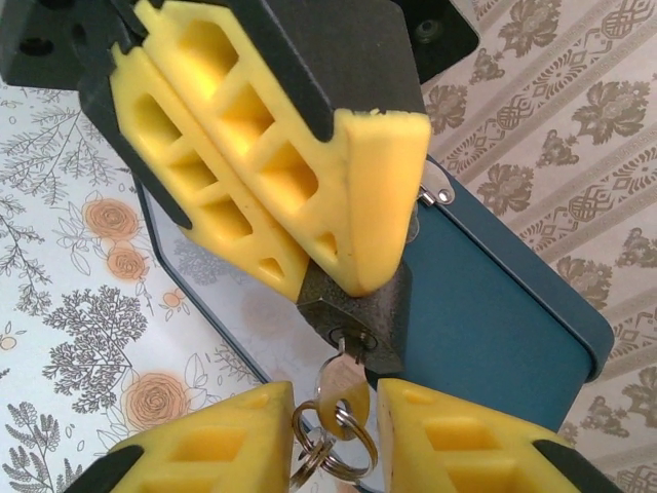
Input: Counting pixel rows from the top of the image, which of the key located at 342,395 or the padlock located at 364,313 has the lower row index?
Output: the padlock
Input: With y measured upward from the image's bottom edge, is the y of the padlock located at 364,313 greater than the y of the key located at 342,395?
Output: yes
